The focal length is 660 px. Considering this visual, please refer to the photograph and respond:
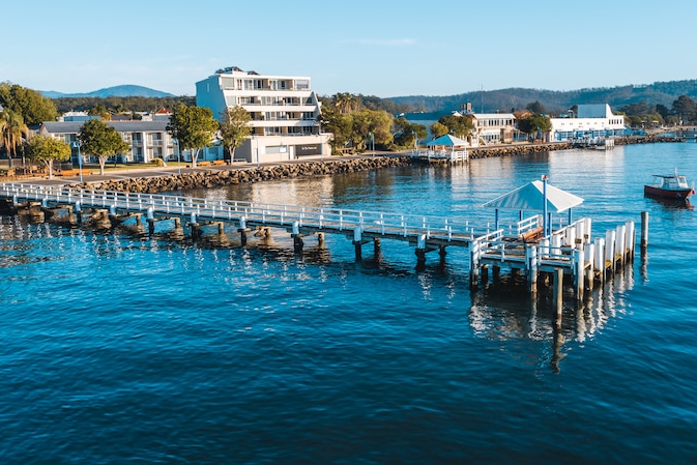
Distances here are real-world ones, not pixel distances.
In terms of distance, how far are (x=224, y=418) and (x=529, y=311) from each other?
57.2 ft

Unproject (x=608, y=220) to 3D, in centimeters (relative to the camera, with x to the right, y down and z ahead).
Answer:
(2351, -111, 6061)

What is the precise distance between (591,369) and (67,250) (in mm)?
39735

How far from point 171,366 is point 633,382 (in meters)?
17.4

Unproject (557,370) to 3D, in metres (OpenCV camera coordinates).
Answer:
(7.88, 5.21, 25.14)

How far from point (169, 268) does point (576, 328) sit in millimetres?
25869

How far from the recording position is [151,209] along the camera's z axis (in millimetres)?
55921

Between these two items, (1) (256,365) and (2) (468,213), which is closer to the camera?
(1) (256,365)

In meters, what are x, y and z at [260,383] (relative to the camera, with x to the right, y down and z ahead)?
(-3.24, 5.56, 23.94)

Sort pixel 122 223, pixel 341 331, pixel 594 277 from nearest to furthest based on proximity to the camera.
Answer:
pixel 341 331 → pixel 594 277 → pixel 122 223

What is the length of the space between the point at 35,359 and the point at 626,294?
29209 mm

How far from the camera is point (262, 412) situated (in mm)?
21582

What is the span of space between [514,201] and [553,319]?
866 cm

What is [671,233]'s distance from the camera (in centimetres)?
5450

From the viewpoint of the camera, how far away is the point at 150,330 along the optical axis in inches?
1188

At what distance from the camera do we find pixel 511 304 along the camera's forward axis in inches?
1329

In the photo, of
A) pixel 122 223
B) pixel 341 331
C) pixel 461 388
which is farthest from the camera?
pixel 122 223

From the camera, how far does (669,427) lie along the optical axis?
813 inches

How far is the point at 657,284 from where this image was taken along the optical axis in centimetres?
3791

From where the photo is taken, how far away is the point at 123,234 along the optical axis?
56.5m

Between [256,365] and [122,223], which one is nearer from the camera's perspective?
[256,365]

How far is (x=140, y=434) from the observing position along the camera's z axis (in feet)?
66.4

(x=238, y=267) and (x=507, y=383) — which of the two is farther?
(x=238, y=267)
